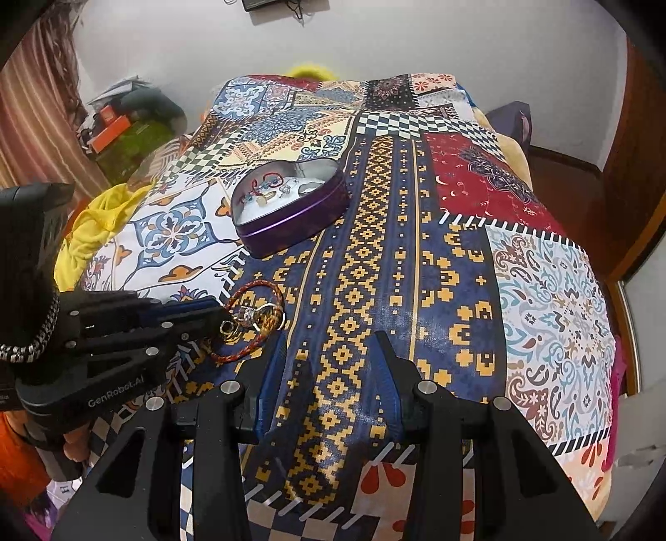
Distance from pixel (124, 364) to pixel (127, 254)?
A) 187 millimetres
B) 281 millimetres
A) 187 millimetres

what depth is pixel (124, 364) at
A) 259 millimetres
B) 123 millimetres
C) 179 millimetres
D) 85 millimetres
D) 85 millimetres

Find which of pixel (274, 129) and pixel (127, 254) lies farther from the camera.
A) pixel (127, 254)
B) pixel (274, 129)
B) pixel (274, 129)

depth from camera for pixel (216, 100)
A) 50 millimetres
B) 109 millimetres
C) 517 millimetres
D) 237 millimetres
C) 517 millimetres

